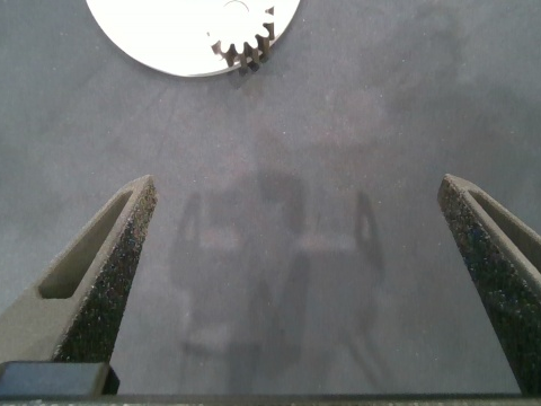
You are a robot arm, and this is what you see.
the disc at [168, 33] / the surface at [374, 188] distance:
158mm
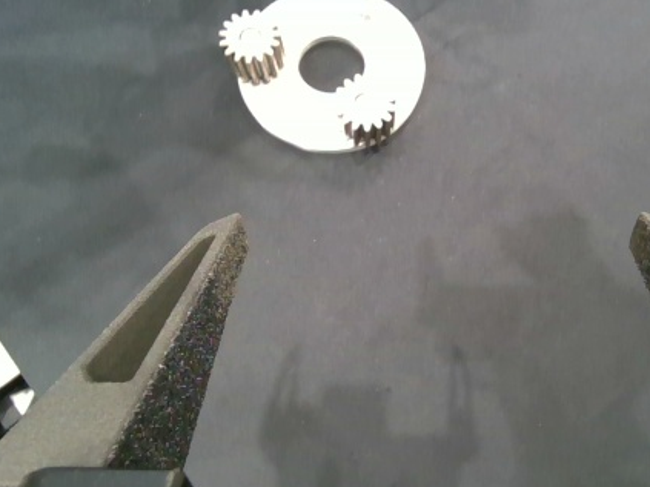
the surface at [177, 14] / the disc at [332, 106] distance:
146mm
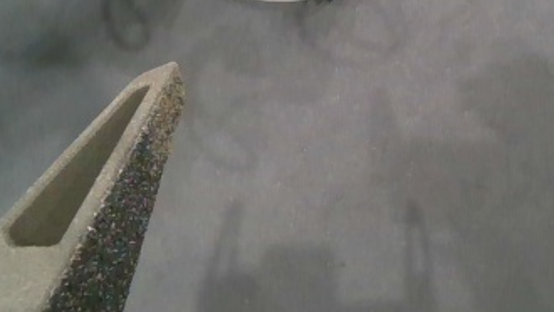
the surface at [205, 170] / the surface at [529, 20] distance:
228mm
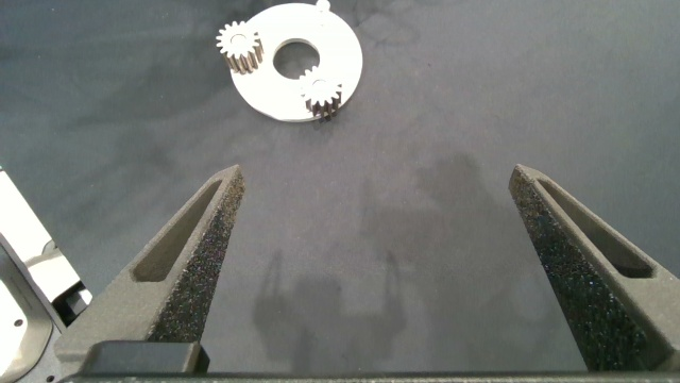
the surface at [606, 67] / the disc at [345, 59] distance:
294mm
